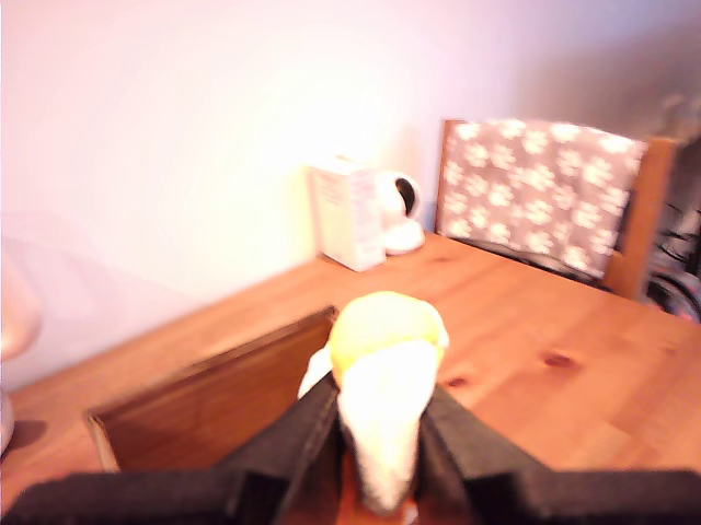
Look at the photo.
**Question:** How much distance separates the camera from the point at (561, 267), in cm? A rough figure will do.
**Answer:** Roughly 67 cm.

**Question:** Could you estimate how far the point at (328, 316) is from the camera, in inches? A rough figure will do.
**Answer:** Roughly 13 in.

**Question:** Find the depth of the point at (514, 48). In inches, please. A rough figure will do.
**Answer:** Roughly 34 in.

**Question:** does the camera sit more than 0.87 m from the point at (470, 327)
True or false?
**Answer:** False.

